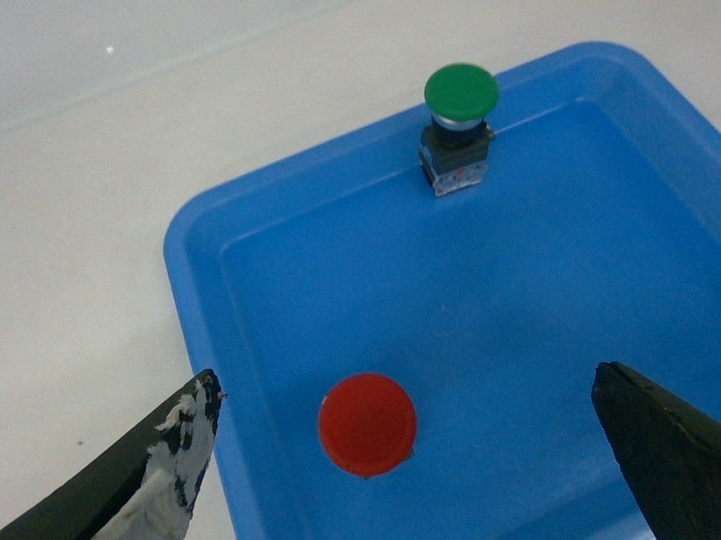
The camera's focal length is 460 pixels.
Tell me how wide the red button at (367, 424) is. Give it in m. 0.038 m
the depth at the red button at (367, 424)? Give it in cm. 17.4 cm
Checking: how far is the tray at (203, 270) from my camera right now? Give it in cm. 26.9 cm
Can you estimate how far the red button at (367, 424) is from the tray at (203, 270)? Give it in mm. 150 mm
